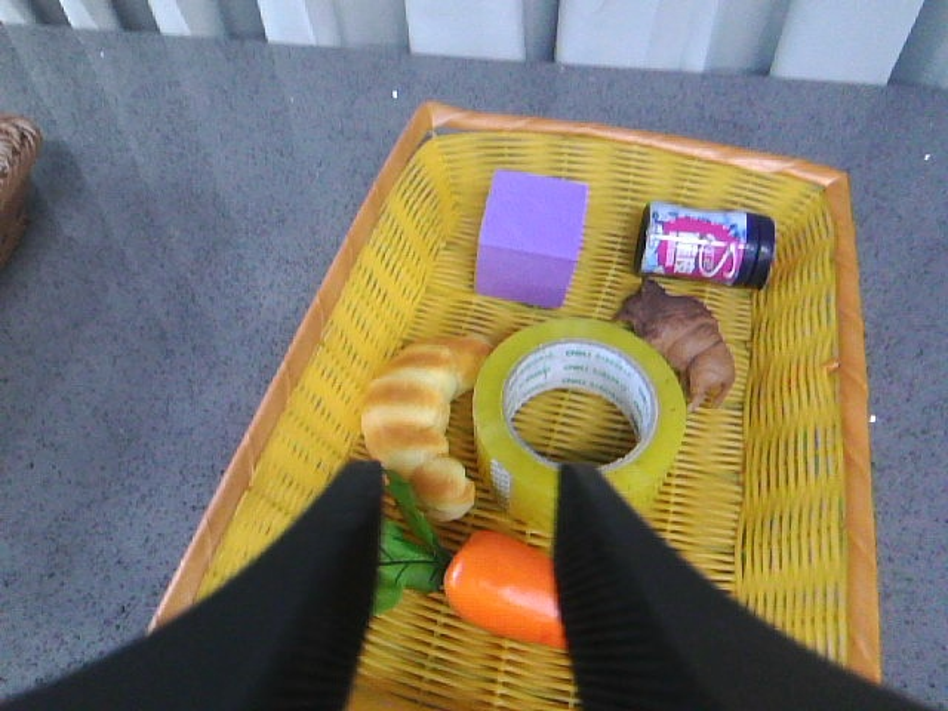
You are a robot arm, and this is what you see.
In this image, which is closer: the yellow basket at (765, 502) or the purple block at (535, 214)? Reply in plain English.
Of the two, the yellow basket at (765, 502) and the purple block at (535, 214), the one nearest the camera is the yellow basket.

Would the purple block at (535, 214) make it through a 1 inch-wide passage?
No

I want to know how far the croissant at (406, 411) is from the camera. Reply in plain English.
The camera depth at the croissant at (406, 411) is 15 inches.

